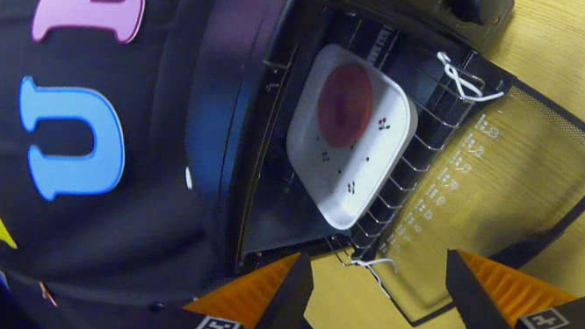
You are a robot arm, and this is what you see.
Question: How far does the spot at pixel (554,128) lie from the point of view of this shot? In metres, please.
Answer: 0.148 m

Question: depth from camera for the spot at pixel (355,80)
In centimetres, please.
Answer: 23.5 cm

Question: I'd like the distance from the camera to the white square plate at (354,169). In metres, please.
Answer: 0.239 m

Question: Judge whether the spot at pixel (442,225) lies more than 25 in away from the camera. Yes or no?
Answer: no

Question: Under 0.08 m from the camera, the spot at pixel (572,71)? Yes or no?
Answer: no

